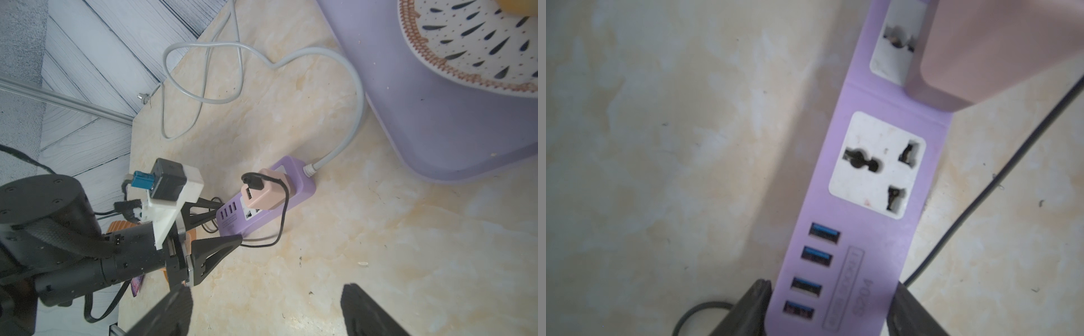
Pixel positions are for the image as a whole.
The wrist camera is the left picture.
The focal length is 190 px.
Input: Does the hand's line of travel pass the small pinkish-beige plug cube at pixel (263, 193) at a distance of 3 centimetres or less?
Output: yep
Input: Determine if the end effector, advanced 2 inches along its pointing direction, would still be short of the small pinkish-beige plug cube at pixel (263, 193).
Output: yep
